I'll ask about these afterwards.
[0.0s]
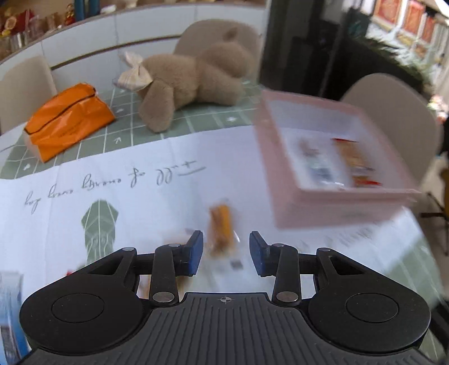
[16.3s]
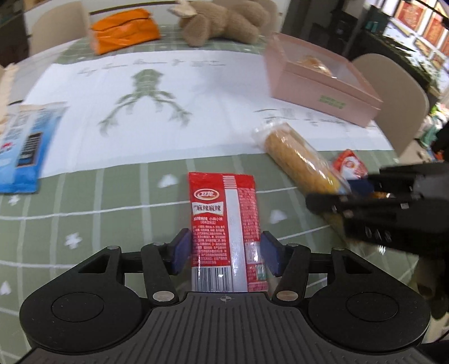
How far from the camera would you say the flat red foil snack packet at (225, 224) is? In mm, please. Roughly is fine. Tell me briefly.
Approximately 147 millimetres.
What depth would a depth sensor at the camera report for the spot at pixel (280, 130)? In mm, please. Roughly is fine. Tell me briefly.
198 millimetres from the camera.
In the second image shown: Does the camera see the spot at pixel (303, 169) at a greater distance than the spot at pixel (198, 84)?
nope
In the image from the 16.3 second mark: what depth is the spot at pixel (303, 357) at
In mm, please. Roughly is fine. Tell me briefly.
Around 36 millimetres.
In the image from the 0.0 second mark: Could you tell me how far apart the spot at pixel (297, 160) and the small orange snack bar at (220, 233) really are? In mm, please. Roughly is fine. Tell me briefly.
Best guess: 157 millimetres.
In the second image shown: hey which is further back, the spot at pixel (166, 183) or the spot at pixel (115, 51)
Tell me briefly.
I think the spot at pixel (115, 51).
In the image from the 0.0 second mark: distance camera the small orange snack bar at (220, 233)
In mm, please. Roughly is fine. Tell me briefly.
The camera is 211 millimetres from the small orange snack bar at (220, 233).
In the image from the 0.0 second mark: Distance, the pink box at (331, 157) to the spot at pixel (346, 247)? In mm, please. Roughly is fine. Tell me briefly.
Somewhere around 148 millimetres.
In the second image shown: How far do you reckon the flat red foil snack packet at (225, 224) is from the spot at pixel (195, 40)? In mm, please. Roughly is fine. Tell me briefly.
approx 404 millimetres
